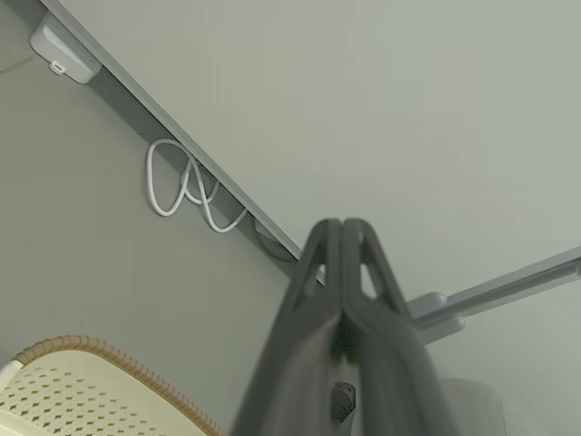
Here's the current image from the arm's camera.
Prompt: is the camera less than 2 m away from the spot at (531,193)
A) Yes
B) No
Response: A) Yes

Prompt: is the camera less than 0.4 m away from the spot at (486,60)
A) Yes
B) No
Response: B) No

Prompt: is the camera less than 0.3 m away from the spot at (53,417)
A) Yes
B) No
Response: B) No

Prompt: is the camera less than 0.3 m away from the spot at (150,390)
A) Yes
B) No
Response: B) No

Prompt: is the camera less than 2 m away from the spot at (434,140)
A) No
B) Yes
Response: B) Yes

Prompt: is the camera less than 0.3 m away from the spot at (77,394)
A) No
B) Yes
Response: A) No

